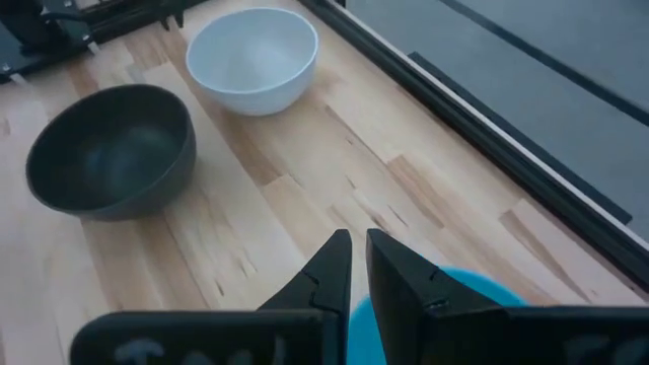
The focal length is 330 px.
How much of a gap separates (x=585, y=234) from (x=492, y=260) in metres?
0.10

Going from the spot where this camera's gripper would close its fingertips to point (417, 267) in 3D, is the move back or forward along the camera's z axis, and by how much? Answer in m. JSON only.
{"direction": "back", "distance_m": 0.033}

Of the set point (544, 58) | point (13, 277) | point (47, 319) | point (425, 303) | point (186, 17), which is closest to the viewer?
point (425, 303)

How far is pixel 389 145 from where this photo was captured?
383mm

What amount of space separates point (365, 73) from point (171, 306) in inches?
14.09

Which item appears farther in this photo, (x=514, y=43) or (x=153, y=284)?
(x=514, y=43)

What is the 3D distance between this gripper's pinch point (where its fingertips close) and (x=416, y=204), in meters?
0.25

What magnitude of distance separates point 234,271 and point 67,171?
0.649 ft

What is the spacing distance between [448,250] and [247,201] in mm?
211

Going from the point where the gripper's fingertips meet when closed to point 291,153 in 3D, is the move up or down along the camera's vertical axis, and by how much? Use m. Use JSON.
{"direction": "up", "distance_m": 0.054}

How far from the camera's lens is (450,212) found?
337 millimetres

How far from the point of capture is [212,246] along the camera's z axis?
1.082 feet

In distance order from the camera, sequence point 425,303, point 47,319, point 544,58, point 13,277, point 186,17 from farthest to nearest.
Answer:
1. point 544,58
2. point 186,17
3. point 13,277
4. point 47,319
5. point 425,303

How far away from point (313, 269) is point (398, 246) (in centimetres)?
2.7

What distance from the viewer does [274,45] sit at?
438mm

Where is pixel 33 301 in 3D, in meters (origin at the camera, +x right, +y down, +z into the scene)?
(-0.276, 0.111, 0.309)

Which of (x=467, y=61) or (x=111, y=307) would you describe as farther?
(x=467, y=61)

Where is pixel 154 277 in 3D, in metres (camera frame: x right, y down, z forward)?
(-0.165, 0.090, 0.316)

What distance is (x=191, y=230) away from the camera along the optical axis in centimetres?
34.0

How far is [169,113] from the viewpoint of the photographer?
0.35 m

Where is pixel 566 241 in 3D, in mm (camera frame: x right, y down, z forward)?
(233, 56, 316)

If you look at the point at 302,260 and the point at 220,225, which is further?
the point at 220,225

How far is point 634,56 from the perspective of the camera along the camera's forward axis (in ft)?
5.54

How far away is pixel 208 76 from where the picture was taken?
15.66 inches

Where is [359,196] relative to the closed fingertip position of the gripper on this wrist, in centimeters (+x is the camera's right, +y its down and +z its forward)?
(2.5, -0.5, 24.2)

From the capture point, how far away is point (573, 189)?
33.0cm

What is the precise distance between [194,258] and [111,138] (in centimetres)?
16.8
